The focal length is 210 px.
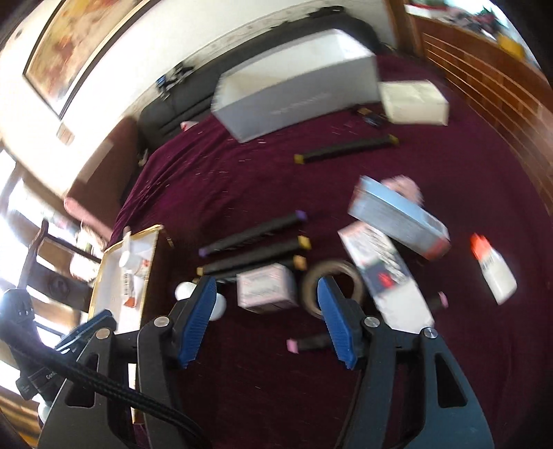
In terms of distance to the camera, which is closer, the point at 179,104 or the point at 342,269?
the point at 342,269

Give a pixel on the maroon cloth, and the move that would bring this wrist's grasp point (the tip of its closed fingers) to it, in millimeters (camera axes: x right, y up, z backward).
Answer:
(242, 180), offset (-38, 112, -201)

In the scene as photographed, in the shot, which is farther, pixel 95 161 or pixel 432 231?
pixel 95 161

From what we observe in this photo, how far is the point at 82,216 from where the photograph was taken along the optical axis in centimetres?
102.4

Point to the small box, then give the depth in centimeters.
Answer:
(268,288), 18.8 centimeters

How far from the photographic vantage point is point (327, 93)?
0.928 feet

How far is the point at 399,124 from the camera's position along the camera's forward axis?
0.801ft

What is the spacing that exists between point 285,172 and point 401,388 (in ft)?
0.956

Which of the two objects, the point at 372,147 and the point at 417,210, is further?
the point at 372,147

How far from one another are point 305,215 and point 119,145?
1663mm

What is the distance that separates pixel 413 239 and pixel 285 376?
163 mm

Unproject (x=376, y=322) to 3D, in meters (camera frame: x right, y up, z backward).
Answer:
(0.045, -0.038, -0.073)

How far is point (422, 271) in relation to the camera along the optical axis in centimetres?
15.2

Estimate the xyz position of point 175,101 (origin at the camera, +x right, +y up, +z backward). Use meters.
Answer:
(-0.628, 0.878, -1.198)

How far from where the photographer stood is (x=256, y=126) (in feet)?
1.155

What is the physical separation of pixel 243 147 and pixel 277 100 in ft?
0.375

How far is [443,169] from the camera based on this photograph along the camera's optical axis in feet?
0.597

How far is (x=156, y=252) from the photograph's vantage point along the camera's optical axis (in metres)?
0.288

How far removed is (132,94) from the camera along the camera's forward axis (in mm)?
1264
